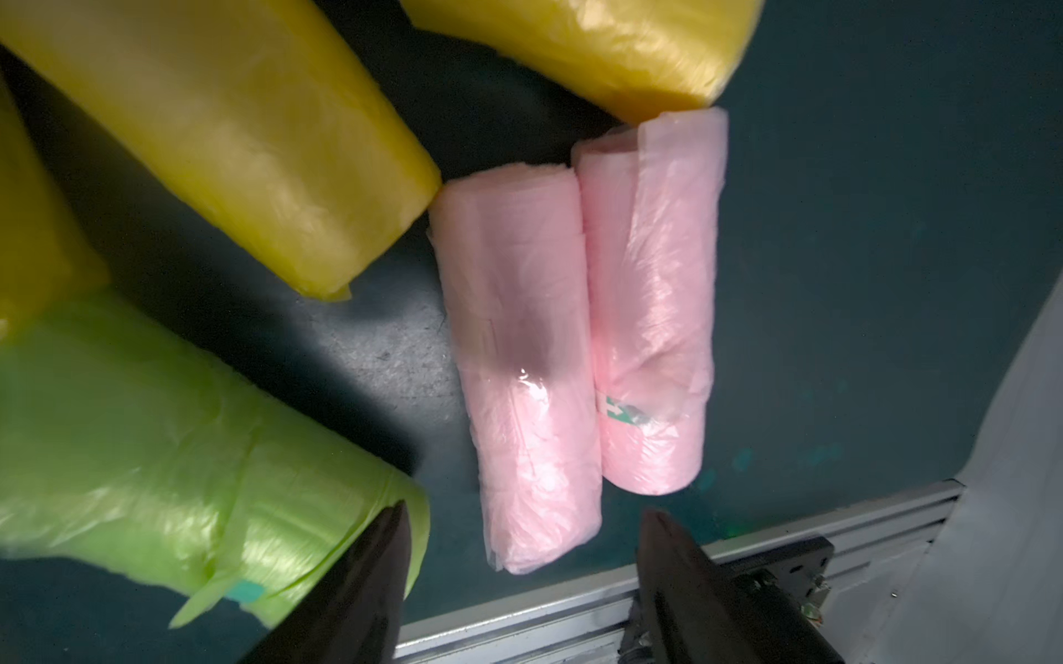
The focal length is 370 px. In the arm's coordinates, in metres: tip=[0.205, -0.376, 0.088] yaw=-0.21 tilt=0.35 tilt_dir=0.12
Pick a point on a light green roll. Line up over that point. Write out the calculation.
Light green roll: pixel (168, 478)
Going straight down, the gripper lands at: (487, 428)
Offset right in the image: about -0.085 m
Offset up in the image: about 0.014 m (as if seen from straight overhead; perspective puts the point's pixel below the landing spot)
Image right, in the arm's axes = (cos(yaw), sin(yaw)) = (cos(-0.21), sin(-0.21)) = (0.978, -0.208)
Image up, in the arm's axes = (-sin(yaw), cos(yaw)) = (0.208, 0.978)
Move = offset right * image right + offset up * image up = -0.085 * (0.978, -0.208) + 0.014 * (0.208, 0.978) = (-0.080, 0.031) m
Goal = tip + move = (0.205, -0.376) + (-0.080, 0.031) = (0.125, -0.345) m
Length of the move = sqrt((-0.080)^2 + 0.031^2) = 0.086 m
Lined up to begin with (within 0.02 m)? 0.086 >= 0.02, so no
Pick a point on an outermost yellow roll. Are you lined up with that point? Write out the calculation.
Outermost yellow roll: pixel (230, 88)
Going straight down, the gripper lands at: (487, 428)
Offset right in the image: about -0.052 m
Offset up in the image: about 0.095 m
Image right, in the arm's axes = (cos(yaw), sin(yaw)) = (cos(-0.21), sin(-0.21)) = (0.978, -0.208)
Image up, in the arm's axes = (-sin(yaw), cos(yaw)) = (0.208, 0.978)
Move = offset right * image right + offset up * image up = -0.052 * (0.978, -0.208) + 0.095 * (0.208, 0.978) = (-0.031, 0.104) m
Goal = tip + move = (0.205, -0.376) + (-0.031, 0.104) = (0.174, -0.272) m
Length of the move = sqrt((-0.031)^2 + 0.104^2) = 0.109 m
Lined up (within 0.02 m)? 0.109 >= 0.02, so no
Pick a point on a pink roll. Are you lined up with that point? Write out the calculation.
Pink roll: pixel (651, 171)
Going straight down, the gripper lands at: (487, 428)
Offset right in the image: about 0.047 m
Offset up in the image: about 0.081 m
Image right, in the arm's axes = (cos(yaw), sin(yaw)) = (cos(-0.21), sin(-0.21)) = (0.978, -0.208)
Image up, in the arm's axes = (-sin(yaw), cos(yaw)) = (0.208, 0.978)
Move = offset right * image right + offset up * image up = 0.047 * (0.978, -0.208) + 0.081 * (0.208, 0.978) = (0.063, 0.069) m
Goal = tip + move = (0.205, -0.376) + (0.063, 0.069) = (0.268, -0.307) m
Length of the move = sqrt(0.063^2 + 0.069^2) = 0.093 m
Lined up (within 0.02 m)? 0.093 >= 0.02, so no
